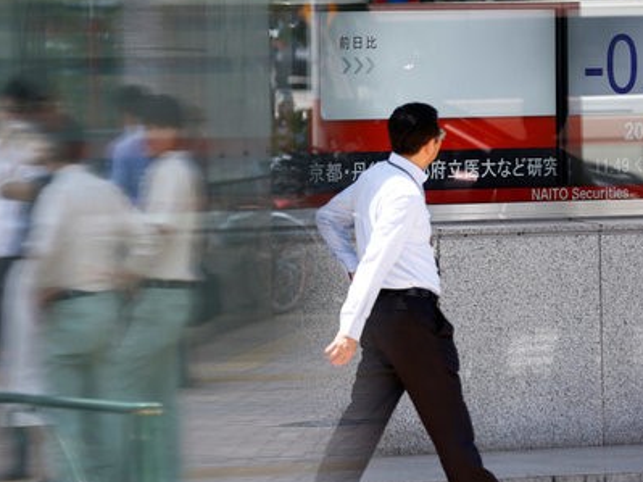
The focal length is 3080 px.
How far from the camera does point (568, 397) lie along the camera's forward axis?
1550cm

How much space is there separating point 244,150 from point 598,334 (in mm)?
10326

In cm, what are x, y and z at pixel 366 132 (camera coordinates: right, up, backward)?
(24, 57, -1624)

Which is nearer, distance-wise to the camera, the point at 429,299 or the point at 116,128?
the point at 116,128

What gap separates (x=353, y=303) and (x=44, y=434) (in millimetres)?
6377

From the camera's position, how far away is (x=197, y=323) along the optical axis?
5125 millimetres

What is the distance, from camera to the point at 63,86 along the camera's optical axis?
4.87 metres

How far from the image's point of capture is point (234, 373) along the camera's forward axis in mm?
5200

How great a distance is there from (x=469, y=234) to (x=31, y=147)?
34.6 ft

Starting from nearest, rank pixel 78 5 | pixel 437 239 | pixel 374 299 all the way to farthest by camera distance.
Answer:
pixel 78 5
pixel 374 299
pixel 437 239

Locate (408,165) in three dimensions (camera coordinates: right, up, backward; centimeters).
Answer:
(34, 29, -1187)

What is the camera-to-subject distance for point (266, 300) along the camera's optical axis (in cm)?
540

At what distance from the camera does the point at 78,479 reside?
4.97 metres

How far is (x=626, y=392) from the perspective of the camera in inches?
615

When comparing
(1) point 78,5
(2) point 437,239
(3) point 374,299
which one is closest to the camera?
(1) point 78,5

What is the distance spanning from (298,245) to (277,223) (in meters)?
0.40

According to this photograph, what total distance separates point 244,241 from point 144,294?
0.39 metres

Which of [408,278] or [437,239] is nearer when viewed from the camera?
[408,278]

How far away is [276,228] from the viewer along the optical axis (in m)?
5.65

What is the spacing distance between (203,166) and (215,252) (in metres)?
0.16

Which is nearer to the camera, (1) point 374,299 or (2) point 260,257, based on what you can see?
(2) point 260,257

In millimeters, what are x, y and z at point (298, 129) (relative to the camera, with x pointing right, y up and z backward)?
(-116, 570, -15809)

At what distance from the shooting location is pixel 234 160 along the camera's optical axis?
525 centimetres
